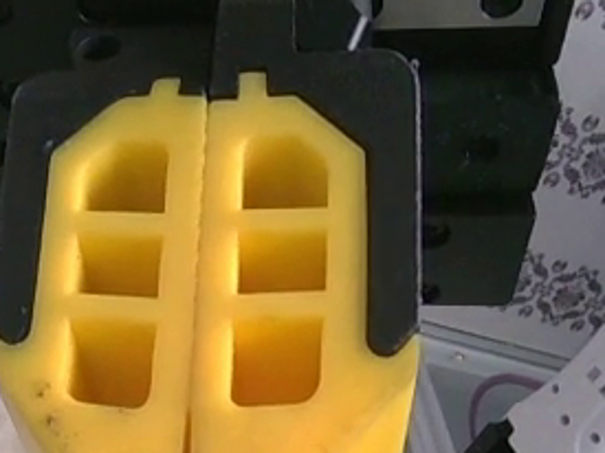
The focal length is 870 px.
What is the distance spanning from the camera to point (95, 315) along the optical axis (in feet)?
0.327

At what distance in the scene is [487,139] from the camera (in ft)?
0.486

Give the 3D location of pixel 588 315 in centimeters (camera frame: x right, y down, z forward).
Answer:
(27.4, 8.9, 88.1)

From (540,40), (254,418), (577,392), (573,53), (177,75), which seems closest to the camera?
(254,418)

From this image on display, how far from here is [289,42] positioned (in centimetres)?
11.5

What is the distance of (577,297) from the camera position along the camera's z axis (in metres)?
0.866

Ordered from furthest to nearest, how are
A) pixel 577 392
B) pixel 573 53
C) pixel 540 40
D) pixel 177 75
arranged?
pixel 573 53 → pixel 577 392 → pixel 540 40 → pixel 177 75

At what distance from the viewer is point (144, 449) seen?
0.093 m

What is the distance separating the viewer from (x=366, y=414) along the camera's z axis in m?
0.095

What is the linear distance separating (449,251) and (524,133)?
0.024m

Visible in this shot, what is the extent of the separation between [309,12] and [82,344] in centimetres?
5.2

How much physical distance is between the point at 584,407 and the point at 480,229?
1.162 ft

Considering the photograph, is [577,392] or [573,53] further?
[573,53]

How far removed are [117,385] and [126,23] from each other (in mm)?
55

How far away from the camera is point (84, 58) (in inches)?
4.86

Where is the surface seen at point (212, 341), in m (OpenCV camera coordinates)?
(-0.010, 0.013, 0.098)

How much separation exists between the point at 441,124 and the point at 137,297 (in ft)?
0.202

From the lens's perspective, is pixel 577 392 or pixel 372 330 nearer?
pixel 372 330

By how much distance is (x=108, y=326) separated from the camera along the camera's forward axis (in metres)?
0.100

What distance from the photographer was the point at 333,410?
9.5 centimetres

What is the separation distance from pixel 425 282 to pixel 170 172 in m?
0.070

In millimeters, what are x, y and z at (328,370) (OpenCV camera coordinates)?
(3, 16, 97)

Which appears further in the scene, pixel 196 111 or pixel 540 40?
pixel 540 40
